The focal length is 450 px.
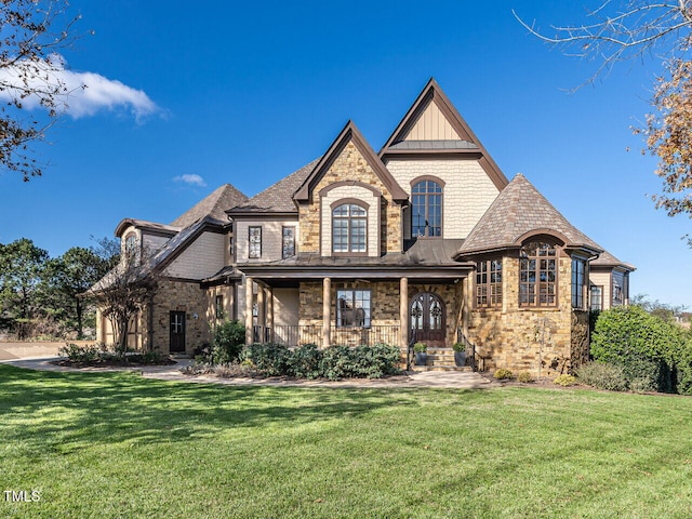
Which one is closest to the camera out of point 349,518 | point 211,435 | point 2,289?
point 349,518

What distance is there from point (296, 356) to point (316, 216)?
607 centimetres

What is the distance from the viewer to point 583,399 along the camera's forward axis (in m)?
11.0

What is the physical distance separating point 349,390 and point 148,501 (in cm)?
754

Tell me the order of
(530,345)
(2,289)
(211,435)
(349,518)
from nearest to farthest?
(349,518) → (211,435) → (530,345) → (2,289)

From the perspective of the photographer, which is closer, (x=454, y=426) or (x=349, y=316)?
(x=454, y=426)

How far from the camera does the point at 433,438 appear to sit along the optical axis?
718 cm

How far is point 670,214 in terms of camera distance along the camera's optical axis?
11102 mm

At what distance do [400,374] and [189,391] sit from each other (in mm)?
6554

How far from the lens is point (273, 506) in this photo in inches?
184

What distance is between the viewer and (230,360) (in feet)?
55.3

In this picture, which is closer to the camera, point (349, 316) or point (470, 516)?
point (470, 516)

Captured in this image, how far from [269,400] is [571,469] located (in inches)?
257

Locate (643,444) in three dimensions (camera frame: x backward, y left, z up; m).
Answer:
(-7.18, -4.73, -2.94)

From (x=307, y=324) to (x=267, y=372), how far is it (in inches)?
160

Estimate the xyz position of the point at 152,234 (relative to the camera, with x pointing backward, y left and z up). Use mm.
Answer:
(-23906, 10200, 1343)

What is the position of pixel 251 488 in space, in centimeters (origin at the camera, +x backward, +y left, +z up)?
(-511, 107, -258)

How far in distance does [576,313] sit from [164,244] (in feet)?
64.4

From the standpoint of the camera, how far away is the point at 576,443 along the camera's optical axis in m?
7.09

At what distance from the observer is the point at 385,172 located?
706 inches

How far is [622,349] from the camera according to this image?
14180 mm

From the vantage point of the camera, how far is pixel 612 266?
23250 mm
